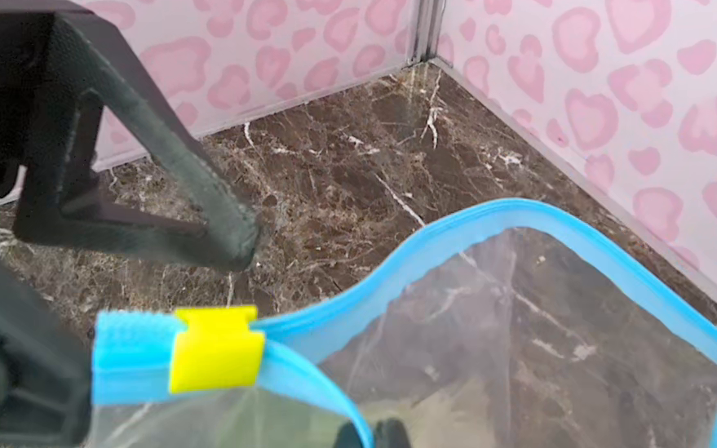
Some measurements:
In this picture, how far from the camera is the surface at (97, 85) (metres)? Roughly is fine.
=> 0.15 metres
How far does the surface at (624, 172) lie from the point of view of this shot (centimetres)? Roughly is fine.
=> 63 centimetres
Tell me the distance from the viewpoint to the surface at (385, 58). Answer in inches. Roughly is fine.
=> 33 inches
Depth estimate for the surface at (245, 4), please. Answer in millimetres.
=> 659 millimetres
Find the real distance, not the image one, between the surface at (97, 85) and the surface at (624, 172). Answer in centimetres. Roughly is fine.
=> 62 centimetres
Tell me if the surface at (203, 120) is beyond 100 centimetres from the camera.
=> no
